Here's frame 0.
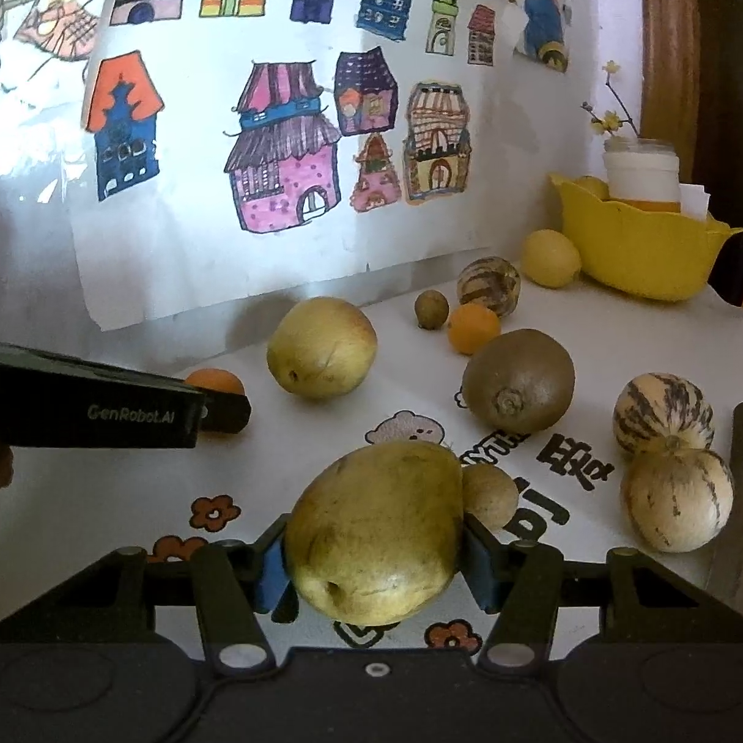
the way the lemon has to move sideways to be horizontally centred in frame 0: left.
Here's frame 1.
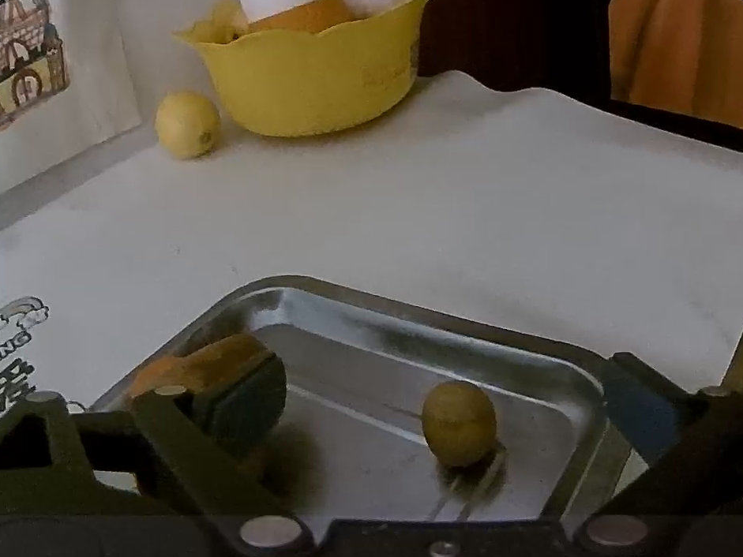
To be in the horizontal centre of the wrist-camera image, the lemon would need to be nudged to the right.
